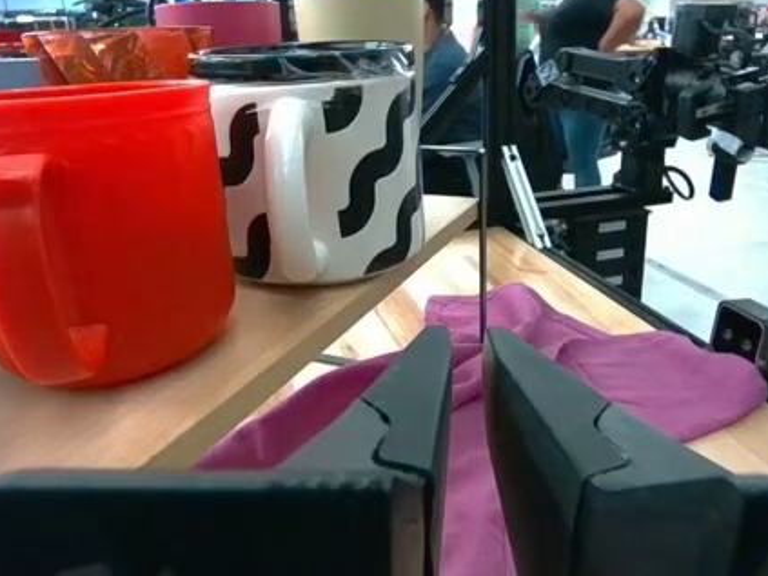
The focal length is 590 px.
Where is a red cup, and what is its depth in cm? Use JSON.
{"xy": [242, 20], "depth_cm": 34.6}
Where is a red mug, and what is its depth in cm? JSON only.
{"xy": [73, 169], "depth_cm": 15.2}
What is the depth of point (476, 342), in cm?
48.4
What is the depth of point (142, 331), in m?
0.179
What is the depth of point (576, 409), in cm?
7.2
